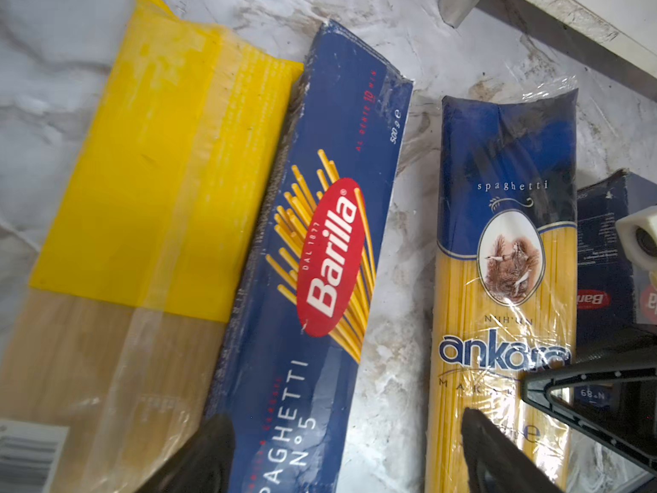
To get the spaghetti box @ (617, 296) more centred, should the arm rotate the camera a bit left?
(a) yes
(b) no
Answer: b
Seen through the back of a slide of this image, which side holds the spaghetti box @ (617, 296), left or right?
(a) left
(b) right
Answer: a
